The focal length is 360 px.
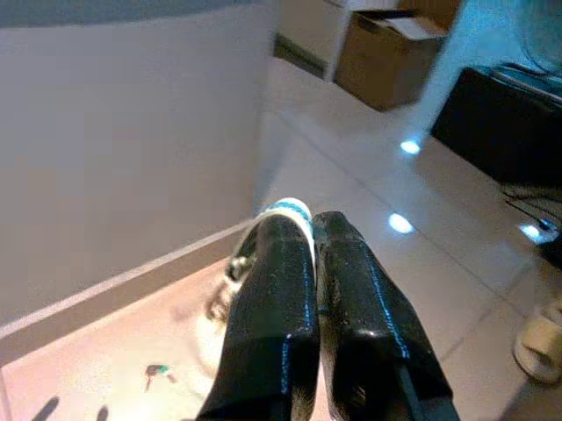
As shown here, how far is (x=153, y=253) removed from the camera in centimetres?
78.7

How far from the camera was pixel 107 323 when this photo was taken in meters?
0.78

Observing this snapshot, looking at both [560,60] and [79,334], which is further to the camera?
[560,60]

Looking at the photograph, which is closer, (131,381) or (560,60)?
(131,381)

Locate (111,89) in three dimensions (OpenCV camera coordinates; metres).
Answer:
(-0.240, -0.170, 0.503)

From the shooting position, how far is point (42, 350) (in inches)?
28.13

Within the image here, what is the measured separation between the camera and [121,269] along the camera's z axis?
765 millimetres

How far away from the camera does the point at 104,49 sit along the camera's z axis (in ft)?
1.52

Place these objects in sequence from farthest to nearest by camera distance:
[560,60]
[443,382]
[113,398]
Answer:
[560,60] > [113,398] > [443,382]

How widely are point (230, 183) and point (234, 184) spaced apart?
11 mm

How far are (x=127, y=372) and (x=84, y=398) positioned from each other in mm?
82

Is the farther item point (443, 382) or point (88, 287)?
point (88, 287)

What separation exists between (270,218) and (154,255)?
30.01 inches

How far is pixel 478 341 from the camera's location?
86.2 centimetres

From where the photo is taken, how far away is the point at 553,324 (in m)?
0.86

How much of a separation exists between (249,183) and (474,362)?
0.68 m

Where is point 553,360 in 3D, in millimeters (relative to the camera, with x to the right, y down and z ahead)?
(629, 349, 817)

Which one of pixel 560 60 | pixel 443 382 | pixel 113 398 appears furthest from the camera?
pixel 560 60

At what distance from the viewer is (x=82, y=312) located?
75.0cm

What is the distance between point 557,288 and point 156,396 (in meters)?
1.08

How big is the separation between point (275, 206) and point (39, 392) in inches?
31.55

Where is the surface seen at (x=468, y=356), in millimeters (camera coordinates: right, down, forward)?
(445, 351, 836)

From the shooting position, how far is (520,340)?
0.86 m
